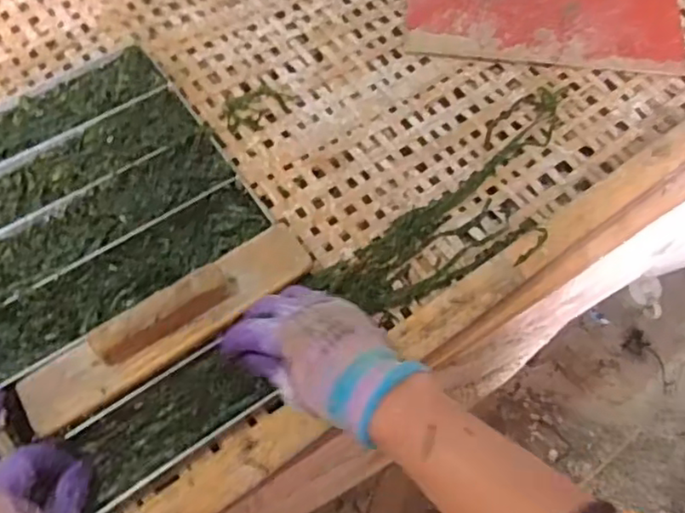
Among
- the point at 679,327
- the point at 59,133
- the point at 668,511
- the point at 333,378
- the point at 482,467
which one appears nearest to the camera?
the point at 482,467

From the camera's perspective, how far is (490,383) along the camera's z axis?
0.808 meters

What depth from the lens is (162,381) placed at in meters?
0.509

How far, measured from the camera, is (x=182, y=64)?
2.156 feet

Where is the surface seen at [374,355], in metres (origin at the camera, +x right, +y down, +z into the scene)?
(0.022, 0.066, 0.439)

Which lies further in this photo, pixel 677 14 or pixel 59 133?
pixel 677 14

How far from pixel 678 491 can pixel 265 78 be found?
1.214 metres

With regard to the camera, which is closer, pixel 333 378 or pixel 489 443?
pixel 489 443

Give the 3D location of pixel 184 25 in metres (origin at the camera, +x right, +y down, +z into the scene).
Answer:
(-0.161, -0.237, 0.687)

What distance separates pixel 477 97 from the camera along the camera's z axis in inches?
26.41

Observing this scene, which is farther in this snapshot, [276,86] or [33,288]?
[276,86]

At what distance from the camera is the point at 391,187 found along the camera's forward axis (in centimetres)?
60.9

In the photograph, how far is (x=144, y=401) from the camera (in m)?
0.502

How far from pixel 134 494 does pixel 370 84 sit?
0.432m

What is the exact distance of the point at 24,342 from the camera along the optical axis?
0.519m

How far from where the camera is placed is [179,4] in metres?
0.705

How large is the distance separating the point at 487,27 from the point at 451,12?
44mm

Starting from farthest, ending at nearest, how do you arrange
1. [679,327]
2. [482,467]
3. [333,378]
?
1. [679,327]
2. [333,378]
3. [482,467]

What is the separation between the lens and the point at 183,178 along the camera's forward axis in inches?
22.72

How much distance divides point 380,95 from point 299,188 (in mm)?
142

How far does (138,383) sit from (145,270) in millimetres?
96

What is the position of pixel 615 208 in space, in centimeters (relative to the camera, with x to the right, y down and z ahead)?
(26.0, -4.6, 60.7)

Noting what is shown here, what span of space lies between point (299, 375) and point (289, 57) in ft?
1.207
